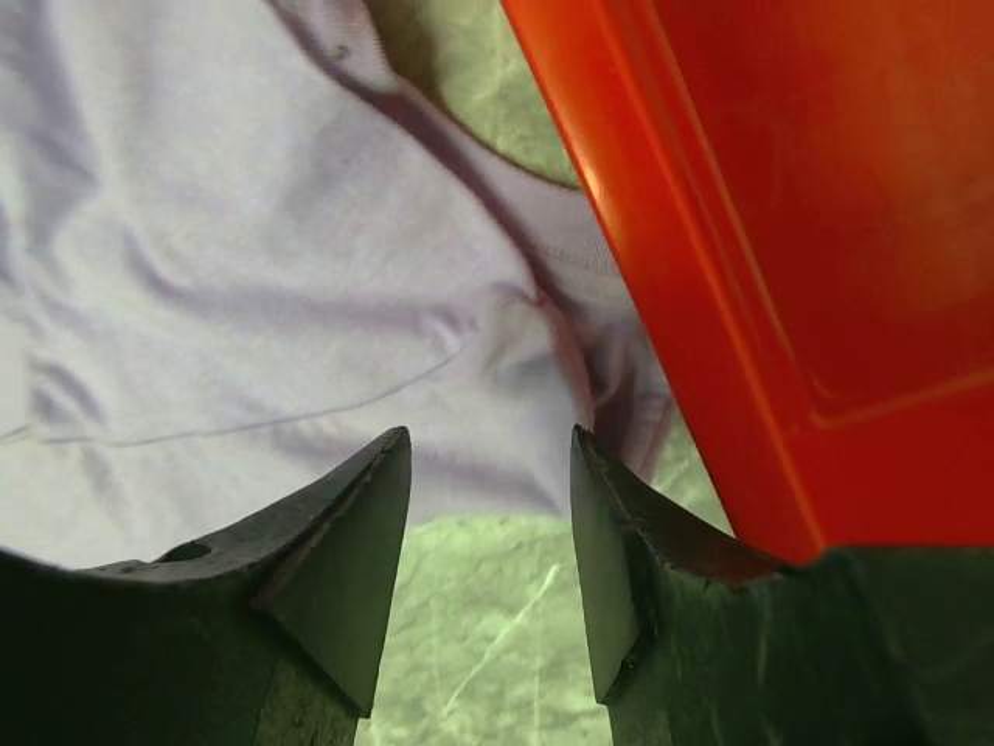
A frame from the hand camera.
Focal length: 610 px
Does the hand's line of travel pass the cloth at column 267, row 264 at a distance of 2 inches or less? no
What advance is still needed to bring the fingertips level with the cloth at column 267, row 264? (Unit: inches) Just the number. 3.0
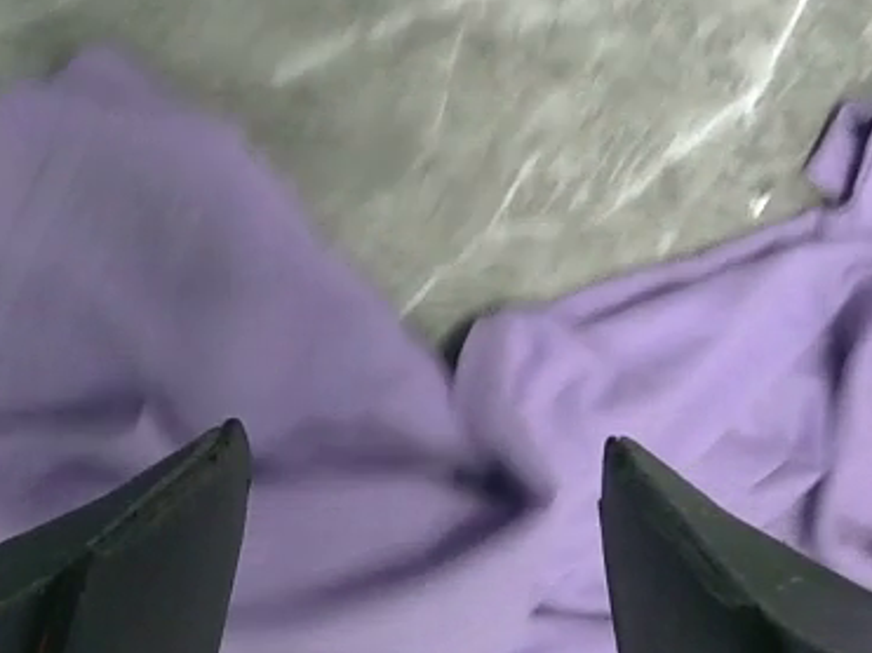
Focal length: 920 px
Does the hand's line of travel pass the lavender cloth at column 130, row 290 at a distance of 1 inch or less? no
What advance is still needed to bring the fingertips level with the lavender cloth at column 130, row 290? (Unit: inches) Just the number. 2.6
